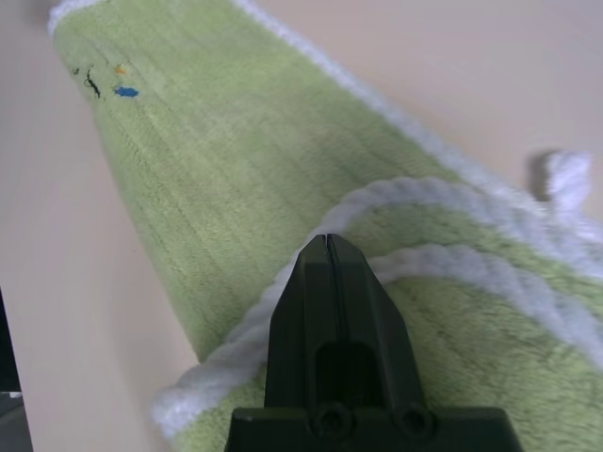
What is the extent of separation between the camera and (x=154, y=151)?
191 millimetres

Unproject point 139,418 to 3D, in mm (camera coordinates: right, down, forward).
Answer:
(-60, 75, 142)

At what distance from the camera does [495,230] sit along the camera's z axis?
4.78 inches

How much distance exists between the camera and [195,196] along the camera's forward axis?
17.3 cm

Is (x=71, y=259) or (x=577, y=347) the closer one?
(x=577, y=347)

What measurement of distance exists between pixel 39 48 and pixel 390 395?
338mm

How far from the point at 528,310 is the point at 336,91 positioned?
0.394 ft

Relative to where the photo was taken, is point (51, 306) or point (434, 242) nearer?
point (434, 242)

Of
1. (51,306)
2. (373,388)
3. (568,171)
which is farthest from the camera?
(51,306)

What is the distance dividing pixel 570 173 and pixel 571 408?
75mm

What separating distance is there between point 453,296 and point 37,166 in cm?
24.2

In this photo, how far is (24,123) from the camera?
24.8 cm

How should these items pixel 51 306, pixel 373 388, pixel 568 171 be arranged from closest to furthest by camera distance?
pixel 373 388
pixel 568 171
pixel 51 306

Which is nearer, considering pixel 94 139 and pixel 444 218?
pixel 444 218

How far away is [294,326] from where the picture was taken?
90mm

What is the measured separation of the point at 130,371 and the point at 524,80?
0.639 ft

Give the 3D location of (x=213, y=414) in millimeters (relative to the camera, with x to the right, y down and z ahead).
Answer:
(-27, 62, 121)

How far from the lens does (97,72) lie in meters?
0.237

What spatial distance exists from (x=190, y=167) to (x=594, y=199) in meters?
0.162

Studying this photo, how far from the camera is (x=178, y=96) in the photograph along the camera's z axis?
205mm

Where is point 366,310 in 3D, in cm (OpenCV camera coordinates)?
(1.7, 2.0, 9.0)

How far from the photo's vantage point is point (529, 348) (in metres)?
0.106

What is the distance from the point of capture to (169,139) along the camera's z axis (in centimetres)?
19.1
